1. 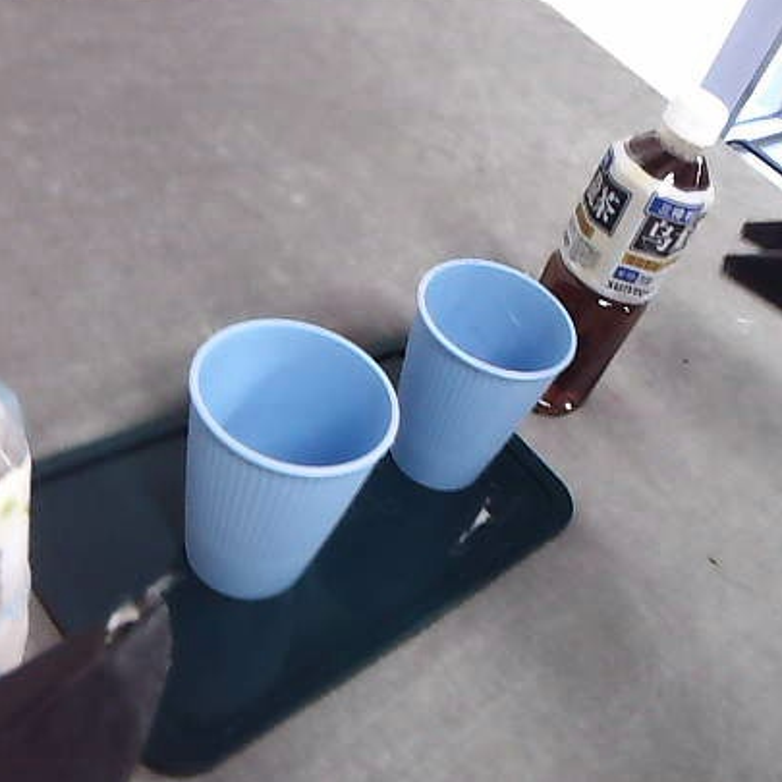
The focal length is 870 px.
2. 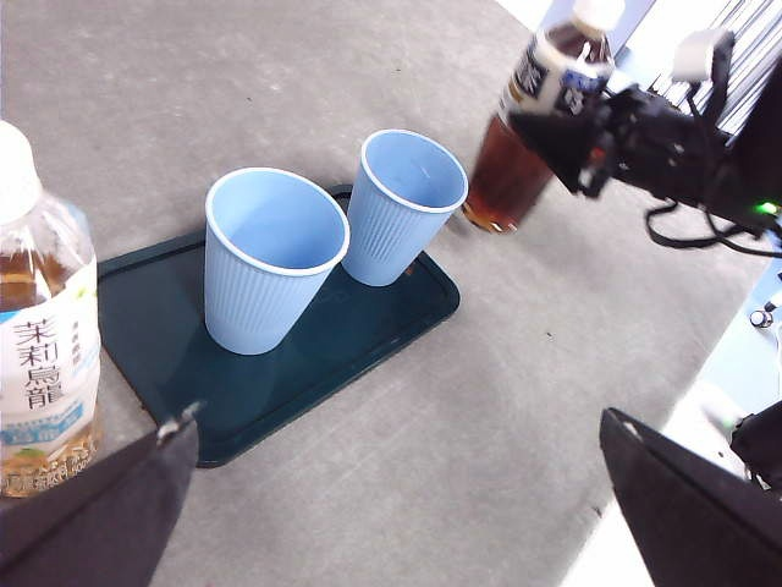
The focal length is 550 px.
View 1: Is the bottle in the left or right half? right
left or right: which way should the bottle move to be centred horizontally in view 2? right
